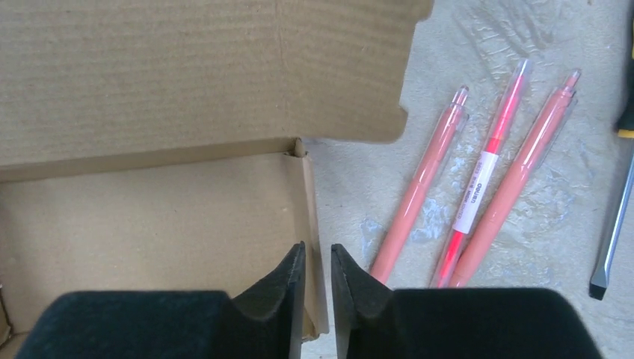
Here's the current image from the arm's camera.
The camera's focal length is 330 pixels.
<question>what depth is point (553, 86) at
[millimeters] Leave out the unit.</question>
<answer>183</answer>
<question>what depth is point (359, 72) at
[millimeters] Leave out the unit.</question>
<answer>106</answer>
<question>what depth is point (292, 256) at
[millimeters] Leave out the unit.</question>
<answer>121</answer>
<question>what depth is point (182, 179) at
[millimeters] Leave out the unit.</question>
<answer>180</answer>
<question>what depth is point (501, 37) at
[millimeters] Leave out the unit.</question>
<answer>180</answer>
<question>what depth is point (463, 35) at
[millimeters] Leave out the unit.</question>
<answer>180</answer>
